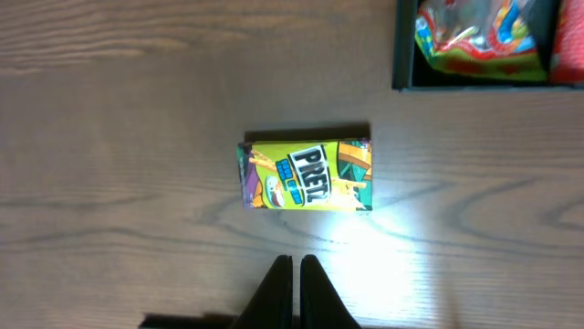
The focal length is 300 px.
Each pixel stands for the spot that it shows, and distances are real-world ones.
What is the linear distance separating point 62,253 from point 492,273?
618 millimetres

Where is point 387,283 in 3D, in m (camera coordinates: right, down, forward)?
(0.117, 0.148, 0.369)

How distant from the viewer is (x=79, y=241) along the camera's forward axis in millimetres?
458

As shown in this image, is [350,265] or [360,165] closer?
[360,165]

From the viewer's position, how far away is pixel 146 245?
1.420 feet

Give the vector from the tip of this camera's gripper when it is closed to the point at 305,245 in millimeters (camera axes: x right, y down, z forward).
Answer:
(15, 69, 284)

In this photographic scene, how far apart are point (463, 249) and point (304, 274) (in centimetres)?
33.1

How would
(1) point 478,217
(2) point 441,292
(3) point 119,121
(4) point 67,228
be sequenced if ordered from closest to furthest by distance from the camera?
(1) point 478,217 → (2) point 441,292 → (3) point 119,121 → (4) point 67,228

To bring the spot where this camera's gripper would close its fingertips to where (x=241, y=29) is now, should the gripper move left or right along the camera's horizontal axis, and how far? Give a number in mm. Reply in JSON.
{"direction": "left", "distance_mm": 58}

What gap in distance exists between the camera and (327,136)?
0.338 meters

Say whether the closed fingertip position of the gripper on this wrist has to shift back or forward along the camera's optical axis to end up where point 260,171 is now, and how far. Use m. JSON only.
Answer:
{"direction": "forward", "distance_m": 0.236}

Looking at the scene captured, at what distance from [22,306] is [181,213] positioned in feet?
1.309

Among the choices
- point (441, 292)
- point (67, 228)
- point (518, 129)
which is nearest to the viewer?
point (518, 129)

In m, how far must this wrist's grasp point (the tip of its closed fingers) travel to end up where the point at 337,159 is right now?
0.225

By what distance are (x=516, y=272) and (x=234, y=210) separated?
34.1cm

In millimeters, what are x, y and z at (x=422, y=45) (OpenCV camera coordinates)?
(115, -108, 266)

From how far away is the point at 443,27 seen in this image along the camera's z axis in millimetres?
255

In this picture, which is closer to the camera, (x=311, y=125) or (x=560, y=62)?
(x=560, y=62)

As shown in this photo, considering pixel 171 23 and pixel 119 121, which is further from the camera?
pixel 119 121

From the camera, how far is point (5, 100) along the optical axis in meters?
0.420

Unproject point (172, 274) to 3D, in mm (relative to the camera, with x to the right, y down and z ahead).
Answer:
(-180, 162, 436)

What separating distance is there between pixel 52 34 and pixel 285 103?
1.051 ft

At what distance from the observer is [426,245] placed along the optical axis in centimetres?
34.7

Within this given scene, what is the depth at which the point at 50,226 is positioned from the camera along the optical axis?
1.520 feet

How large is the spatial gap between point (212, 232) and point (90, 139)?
0.695ft

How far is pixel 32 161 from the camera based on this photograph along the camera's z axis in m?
0.437

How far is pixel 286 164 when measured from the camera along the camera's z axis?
12.70 inches
